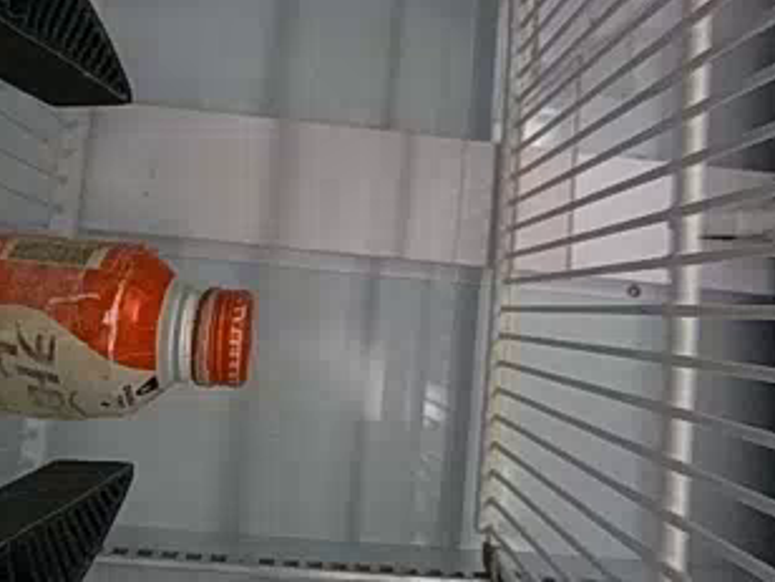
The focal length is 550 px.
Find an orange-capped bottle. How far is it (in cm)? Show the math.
Pixel: (41, 326)
Opposite edges: (56, 416), (74, 240)
Span in pixels = sqrt((74 - 56)^2 + (416 - 240)^2) = 177 px
Actual span ≈ 6.2 cm
Distance = focal length * actual span / span in pixels = 550 * 6.2 / 177 = 19.3 cm
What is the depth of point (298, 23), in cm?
37.4
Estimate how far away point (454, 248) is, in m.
0.353
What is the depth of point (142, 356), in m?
0.186
